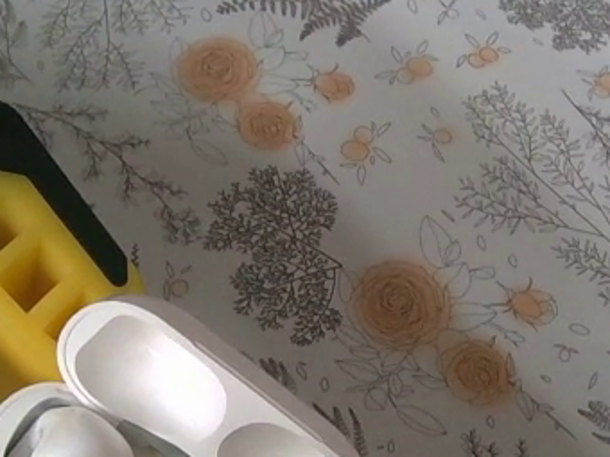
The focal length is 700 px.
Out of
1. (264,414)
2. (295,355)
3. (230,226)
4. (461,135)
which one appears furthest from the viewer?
(461,135)

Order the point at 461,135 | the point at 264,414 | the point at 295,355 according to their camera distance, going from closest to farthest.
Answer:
the point at 264,414
the point at 295,355
the point at 461,135

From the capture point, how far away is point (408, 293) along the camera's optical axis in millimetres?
291

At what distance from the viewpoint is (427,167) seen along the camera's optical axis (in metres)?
0.322

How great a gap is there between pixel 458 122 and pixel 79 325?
259 mm

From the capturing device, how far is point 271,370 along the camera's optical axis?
10.78 inches

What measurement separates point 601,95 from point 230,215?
0.194 meters

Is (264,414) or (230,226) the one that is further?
(230,226)

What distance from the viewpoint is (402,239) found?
0.997 ft

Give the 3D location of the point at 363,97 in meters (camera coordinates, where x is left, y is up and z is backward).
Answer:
(-0.028, 0.063, -0.341)

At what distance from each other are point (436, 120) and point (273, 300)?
0.120 m

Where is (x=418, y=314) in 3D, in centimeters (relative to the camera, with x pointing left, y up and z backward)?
(-4.7, -3.6, -28.7)

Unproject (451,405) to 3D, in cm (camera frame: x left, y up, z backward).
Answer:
(-5.7, -6.9, -26.8)

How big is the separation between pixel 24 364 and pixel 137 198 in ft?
0.646

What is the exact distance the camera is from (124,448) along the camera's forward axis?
109 millimetres

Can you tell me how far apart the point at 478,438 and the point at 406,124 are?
149 mm

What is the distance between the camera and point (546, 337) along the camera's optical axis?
0.283m

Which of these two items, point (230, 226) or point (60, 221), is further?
point (230, 226)

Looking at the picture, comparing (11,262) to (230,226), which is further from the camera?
(230,226)

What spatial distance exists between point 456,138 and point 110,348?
9.80 inches

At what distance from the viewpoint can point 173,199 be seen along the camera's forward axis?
0.311m

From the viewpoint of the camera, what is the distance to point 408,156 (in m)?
0.325

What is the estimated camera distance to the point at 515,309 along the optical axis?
28.9 centimetres
